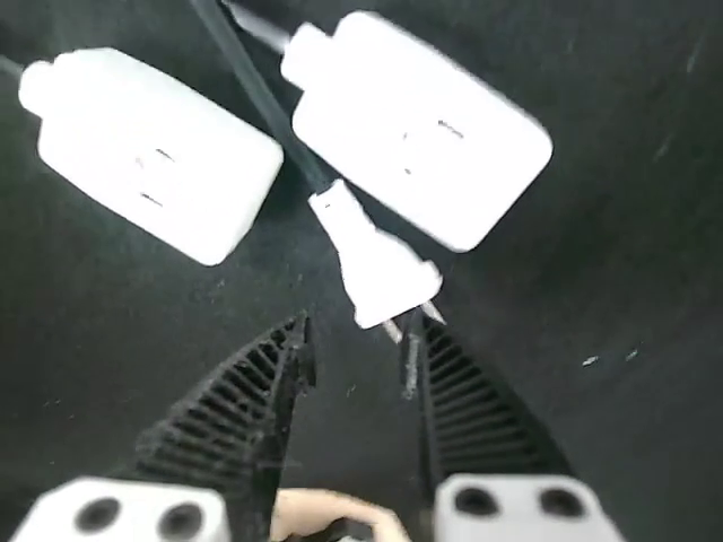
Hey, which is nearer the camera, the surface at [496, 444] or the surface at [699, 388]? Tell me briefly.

The surface at [496, 444], it seems.

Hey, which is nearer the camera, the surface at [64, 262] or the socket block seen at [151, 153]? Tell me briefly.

The socket block seen at [151, 153], it seems.

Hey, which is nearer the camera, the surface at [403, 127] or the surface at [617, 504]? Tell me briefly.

The surface at [403, 127], it seems.

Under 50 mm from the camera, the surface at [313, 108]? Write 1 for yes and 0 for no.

0

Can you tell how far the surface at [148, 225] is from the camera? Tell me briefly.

Depth: 118 mm.

